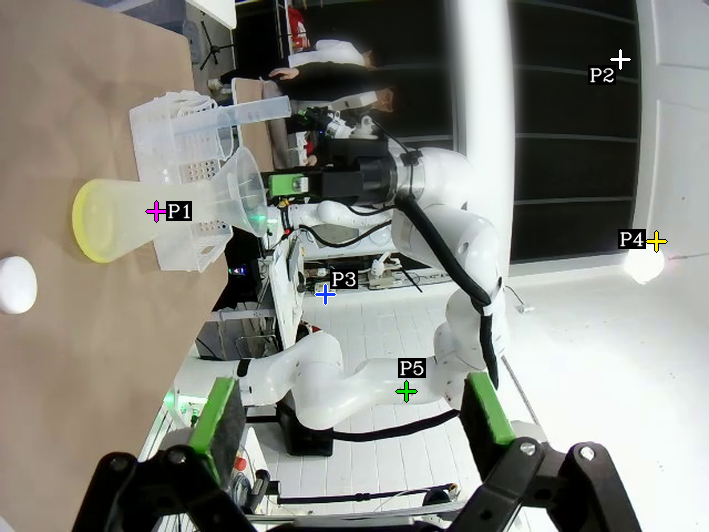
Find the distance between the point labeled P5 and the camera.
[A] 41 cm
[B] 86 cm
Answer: B
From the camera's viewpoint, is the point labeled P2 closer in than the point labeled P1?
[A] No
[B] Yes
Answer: A
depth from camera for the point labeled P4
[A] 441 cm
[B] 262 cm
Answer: A
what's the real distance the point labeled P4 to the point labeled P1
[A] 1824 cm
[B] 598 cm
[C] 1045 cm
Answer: B
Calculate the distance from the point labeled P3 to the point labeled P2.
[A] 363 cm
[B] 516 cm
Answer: B
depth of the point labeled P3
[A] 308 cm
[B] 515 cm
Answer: B
